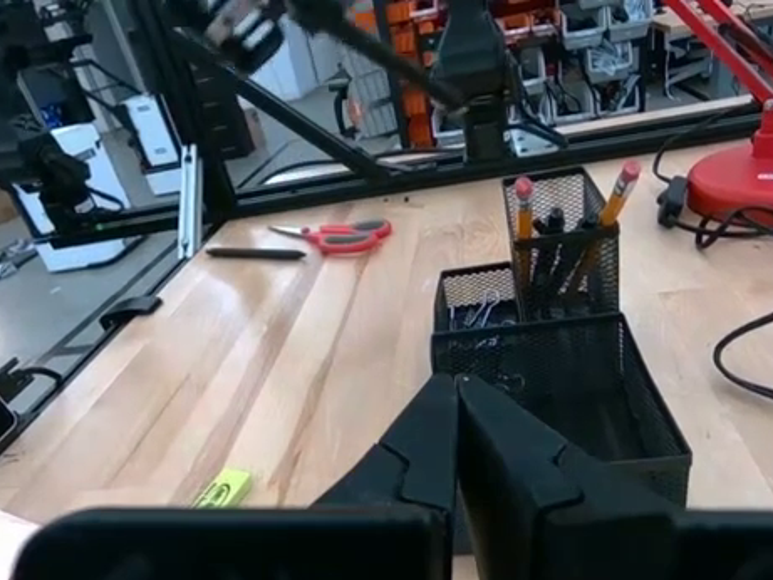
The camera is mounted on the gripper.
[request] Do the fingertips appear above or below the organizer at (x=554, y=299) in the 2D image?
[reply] Below.
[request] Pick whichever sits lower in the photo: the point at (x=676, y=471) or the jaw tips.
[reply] The point at (x=676, y=471).
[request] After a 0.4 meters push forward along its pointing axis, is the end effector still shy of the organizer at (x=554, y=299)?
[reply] No.
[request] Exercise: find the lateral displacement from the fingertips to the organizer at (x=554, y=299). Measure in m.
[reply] Right by 0.076 meters.
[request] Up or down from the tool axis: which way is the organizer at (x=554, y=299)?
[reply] Down.
